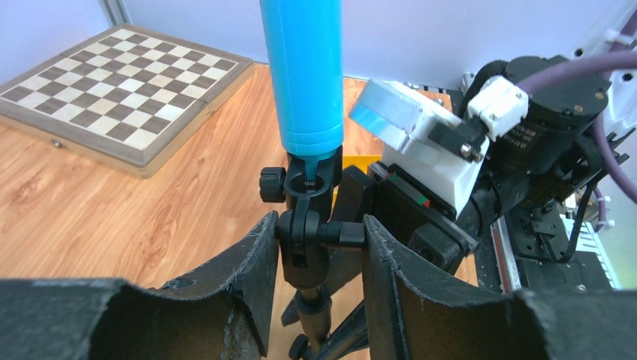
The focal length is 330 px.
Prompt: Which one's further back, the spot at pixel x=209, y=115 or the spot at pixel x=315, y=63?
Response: The spot at pixel x=209, y=115 is the farther one.

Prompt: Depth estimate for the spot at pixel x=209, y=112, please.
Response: Looks like 19.8 in.

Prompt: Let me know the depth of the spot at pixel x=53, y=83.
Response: Looks like 19.4 in.

